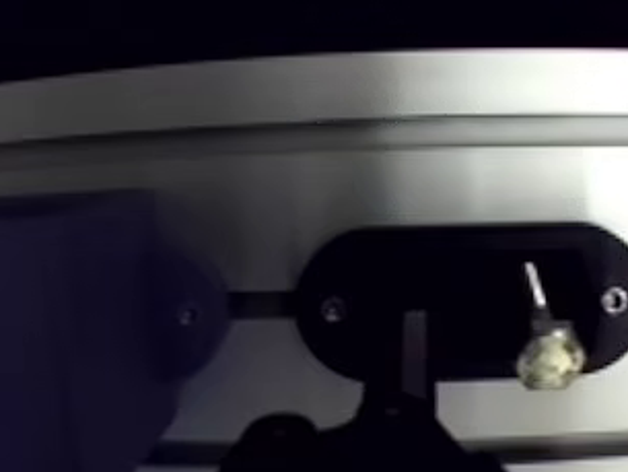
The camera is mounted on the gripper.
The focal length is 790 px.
Q: Estimate the camera's range to the spot at [97, 289]. Measure in centimeters.
A: 19.4 centimetres.
Q: The spot at [589, 215] is how far from the camera (centimeters)?
A: 22.4 centimetres.
Q: I want to know how far the spot at [314, 211] is from the camera. Measure in centimeters.
A: 23.5 centimetres.
Q: How far from the camera would you say the spot at [46, 413] is (centimeters)?
A: 17.9 centimetres.
Q: Where along the depth axis is the spot at [211, 192], counting from the camera (centimeters)?
A: 23.9 centimetres.
